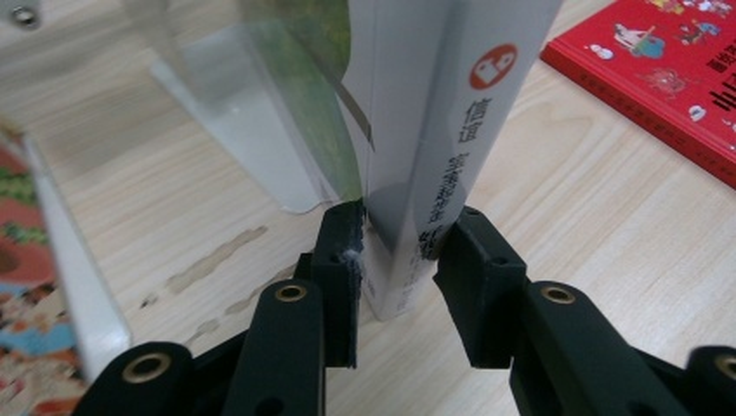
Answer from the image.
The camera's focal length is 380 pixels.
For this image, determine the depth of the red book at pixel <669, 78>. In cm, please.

About 20.9 cm

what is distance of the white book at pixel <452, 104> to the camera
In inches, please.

About 2.1 in

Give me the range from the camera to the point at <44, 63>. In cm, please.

About 21.1 cm

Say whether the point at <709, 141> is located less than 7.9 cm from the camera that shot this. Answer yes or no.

No

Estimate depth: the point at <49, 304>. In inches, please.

About 5.3 in

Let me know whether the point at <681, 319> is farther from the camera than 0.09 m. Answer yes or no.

Yes

